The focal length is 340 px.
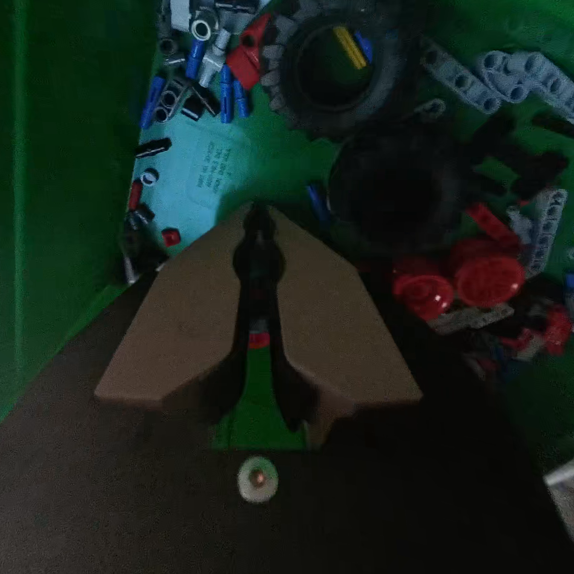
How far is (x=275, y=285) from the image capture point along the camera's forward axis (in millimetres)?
103

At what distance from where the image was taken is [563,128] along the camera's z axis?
0.146 metres

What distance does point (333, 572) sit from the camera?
0.048 meters

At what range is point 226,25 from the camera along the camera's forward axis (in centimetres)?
12.4

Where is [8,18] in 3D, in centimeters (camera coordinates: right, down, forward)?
(-6.2, -6.0, 6.4)

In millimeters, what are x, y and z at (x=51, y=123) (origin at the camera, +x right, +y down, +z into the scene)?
(-71, -50, 91)

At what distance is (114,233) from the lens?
0.562ft

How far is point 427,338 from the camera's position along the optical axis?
0.267 feet

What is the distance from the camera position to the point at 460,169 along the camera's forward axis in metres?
0.131

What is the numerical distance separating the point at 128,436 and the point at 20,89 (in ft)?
0.285

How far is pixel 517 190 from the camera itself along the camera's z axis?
16.5cm

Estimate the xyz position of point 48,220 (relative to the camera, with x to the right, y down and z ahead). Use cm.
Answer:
(-8.5, -2.5, 11.2)

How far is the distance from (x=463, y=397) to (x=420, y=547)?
0.096 feet

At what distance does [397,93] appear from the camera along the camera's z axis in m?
0.119
